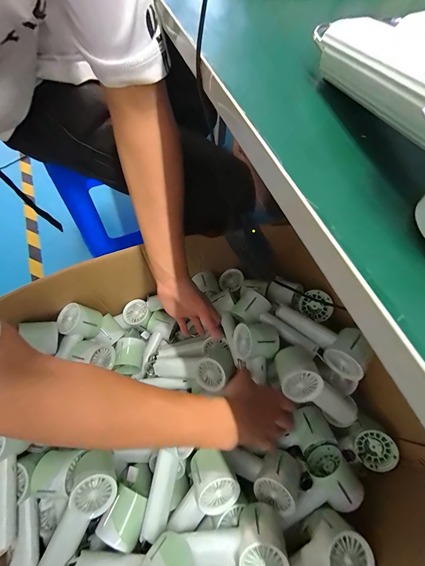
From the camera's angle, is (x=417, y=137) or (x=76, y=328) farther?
(x=76, y=328)

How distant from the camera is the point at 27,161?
3.560ft

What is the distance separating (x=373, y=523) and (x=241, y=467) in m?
0.24

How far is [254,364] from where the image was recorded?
0.42 metres

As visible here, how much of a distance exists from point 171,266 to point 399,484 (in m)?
0.53

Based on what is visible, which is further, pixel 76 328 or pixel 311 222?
pixel 76 328

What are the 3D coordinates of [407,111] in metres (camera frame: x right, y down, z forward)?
(0.090, -0.079, 0.111)

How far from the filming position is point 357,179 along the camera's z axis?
13.0cm

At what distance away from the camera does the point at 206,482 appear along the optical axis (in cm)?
34.8

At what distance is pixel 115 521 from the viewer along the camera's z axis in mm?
344

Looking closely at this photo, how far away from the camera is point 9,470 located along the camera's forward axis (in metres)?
0.37

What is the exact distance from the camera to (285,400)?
383 millimetres

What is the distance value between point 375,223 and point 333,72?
0.333 feet

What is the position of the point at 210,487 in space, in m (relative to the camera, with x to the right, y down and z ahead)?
(-0.003, 0.299, 0.350)

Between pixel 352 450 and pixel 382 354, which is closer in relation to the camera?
pixel 382 354

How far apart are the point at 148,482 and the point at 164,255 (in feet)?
1.26

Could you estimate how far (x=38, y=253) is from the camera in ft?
3.04

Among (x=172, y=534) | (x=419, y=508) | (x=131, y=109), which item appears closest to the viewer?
(x=131, y=109)

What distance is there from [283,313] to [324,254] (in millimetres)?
364

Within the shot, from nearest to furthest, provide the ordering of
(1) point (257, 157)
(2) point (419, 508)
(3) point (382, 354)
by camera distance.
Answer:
(3) point (382, 354)
(1) point (257, 157)
(2) point (419, 508)

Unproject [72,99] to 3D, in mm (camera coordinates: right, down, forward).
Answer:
(-211, -276, 361)

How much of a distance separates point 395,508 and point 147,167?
66.1 centimetres

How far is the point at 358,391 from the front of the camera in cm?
46.9
